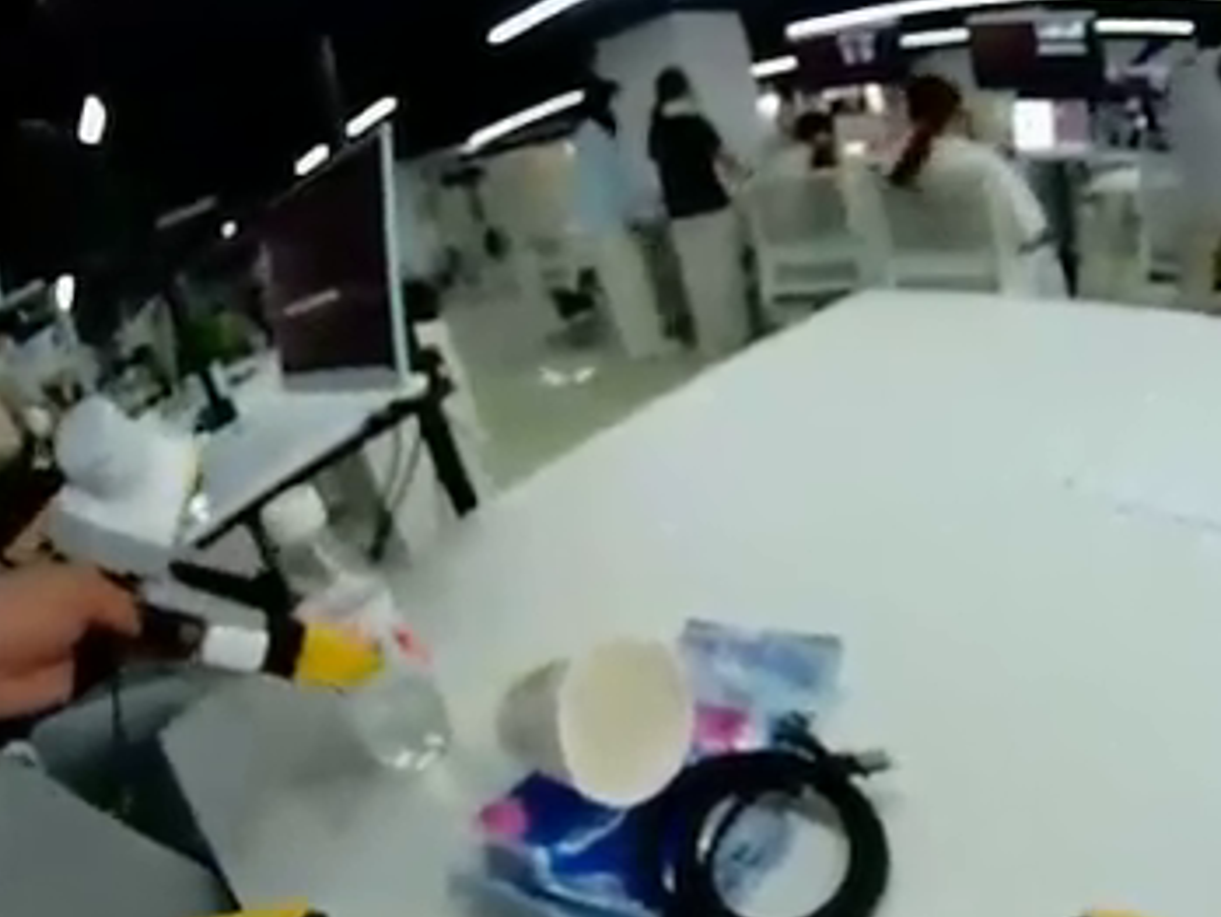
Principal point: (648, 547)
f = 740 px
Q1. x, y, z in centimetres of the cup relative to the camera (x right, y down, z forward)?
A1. (-3.0, 5.8, 29.8)

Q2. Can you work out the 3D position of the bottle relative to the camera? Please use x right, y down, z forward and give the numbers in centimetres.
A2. (-15.3, 7.7, 39.0)

